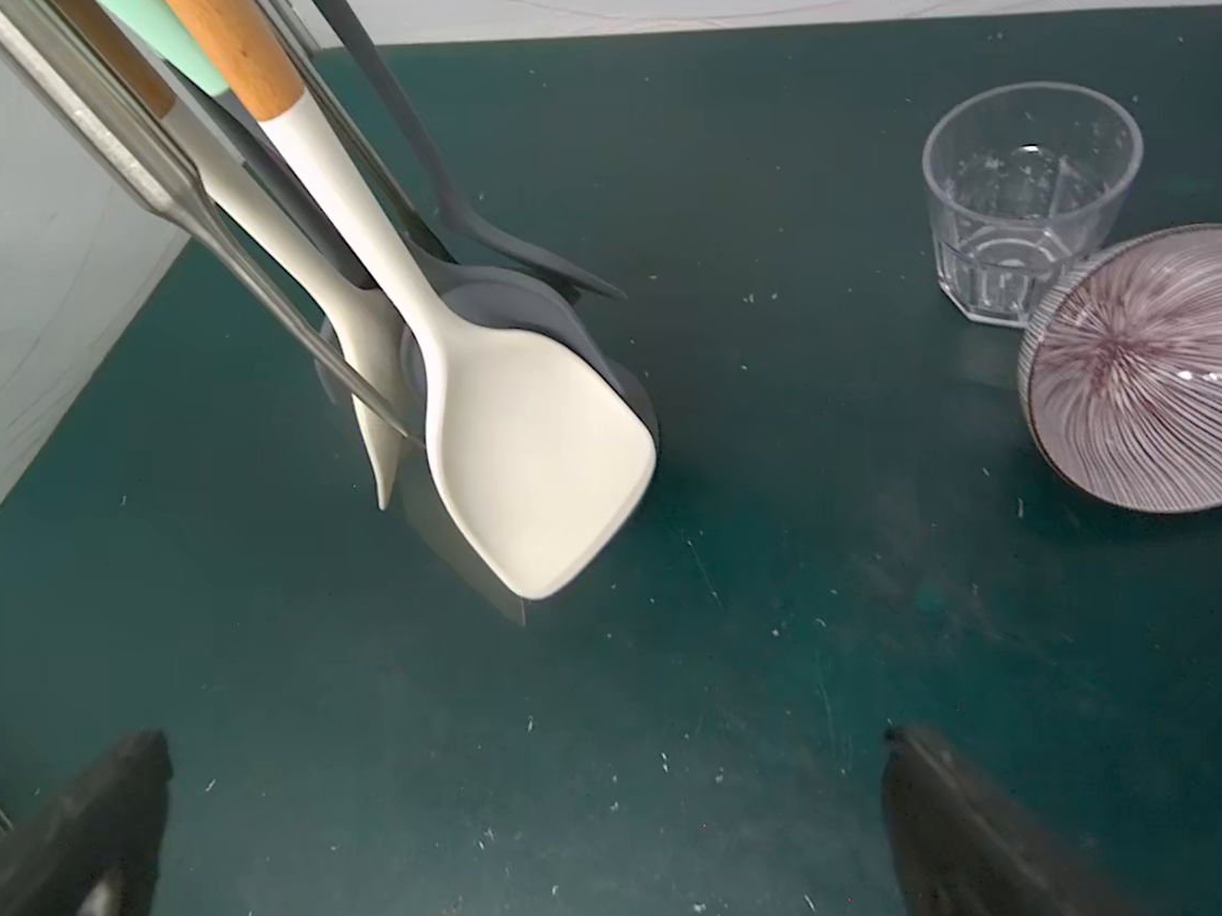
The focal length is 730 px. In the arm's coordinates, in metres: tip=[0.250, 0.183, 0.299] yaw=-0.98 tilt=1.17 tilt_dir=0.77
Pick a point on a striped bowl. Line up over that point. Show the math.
Striped bowl: at (1185, 347)
Spot straight below the gripper: (790, 911)
Offset right in the picture: about 0.201 m
Offset up in the picture: about 0.171 m
Picture right, in the arm's axes = (cos(yaw), sin(yaw)) = (cos(-0.98), sin(-0.98)) = (0.557, -0.830)
Picture up, in the arm's axes = (-sin(yaw), cos(yaw)) = (0.830, 0.557)
Move = offset right * picture right + offset up * picture up = 0.201 * (0.557, -0.830) + 0.171 * (0.830, 0.557) = (0.254, -0.072) m
Goal = tip + move = (0.250, 0.183) + (0.254, -0.072) = (0.504, 0.111) m
Length of the move = sqrt(0.254^2 + (-0.072)^2) = 0.264 m
Already lined up (within 0.02 m)? 0.264 >= 0.02, so no
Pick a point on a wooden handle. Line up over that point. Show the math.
Wooden handle: at (241, 40)
Spot straight below the gripper: (790, 911)
Offset right in the picture: about -0.070 m
Offset up in the picture: about 0.167 m
Picture right, in the arm's axes = (cos(yaw), sin(yaw)) = (cos(-0.98), sin(-0.98)) = (0.557, -0.830)
Picture up, in the arm's axes = (-sin(yaw), cos(yaw)) = (0.830, 0.557)
Move = offset right * picture right + offset up * picture up = -0.070 * (0.557, -0.830) + 0.167 * (0.830, 0.557) = (0.100, 0.151) m
Goal = tip + move = (0.250, 0.183) + (0.100, 0.151) = (0.350, 0.334) m
Length of the move = sqrt(0.100^2 + 0.151^2) = 0.181 m
Already lined up (within 0.02 m)? 0.181 >= 0.02, so no
